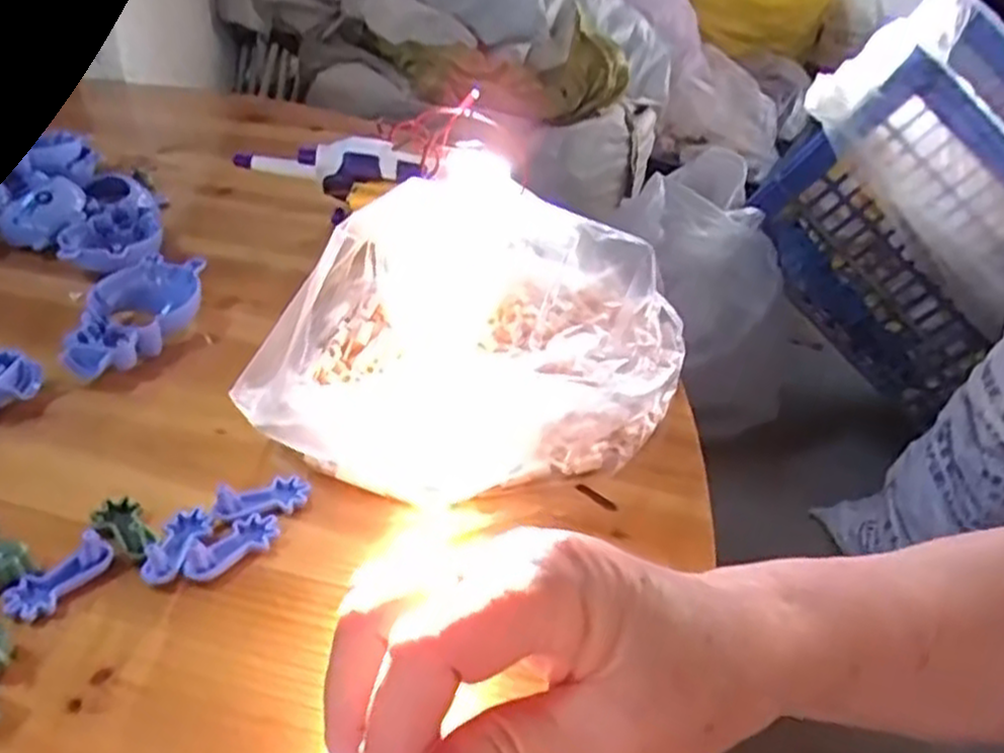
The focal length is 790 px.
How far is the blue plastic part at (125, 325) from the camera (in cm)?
45.0
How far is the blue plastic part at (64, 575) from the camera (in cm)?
30.2
